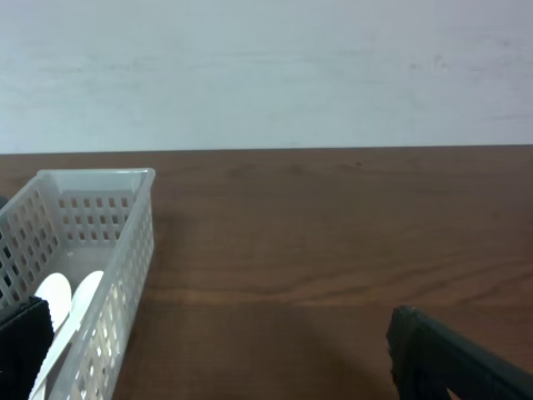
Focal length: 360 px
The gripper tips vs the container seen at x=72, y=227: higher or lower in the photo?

lower

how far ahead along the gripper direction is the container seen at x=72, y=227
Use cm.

26

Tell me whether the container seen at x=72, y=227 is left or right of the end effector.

left

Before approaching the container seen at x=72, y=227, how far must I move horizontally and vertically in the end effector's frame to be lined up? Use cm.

15 to the left and 12 down

